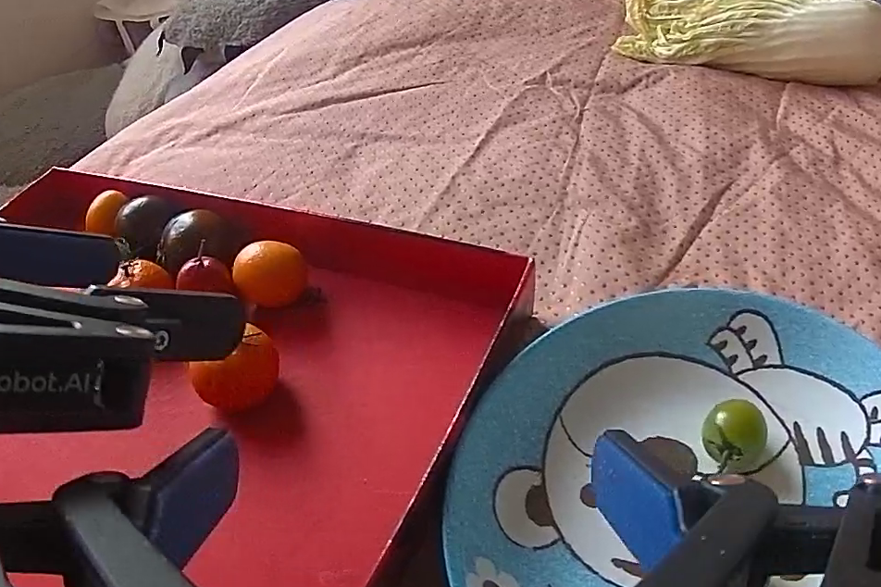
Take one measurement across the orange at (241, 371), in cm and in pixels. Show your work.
Actual span ≈ 3.8 cm
Opposite edges: (202, 399), (275, 348)
Span in the image = √((275 - 202)² + (399 - 348)²) = 89 px
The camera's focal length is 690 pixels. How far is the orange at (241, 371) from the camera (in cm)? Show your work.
Distance from the camera = focal length × actual span / span in the image = 690 × 3.8 / 89 = 29.5 cm
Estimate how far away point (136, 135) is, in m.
0.495
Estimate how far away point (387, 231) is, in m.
0.329
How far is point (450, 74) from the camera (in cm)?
49.1
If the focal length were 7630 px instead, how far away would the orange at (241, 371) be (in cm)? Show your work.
Distance from the camera = focal length × actual span / span in the image = 7630 × 3.8 / 89 = 325.8 cm
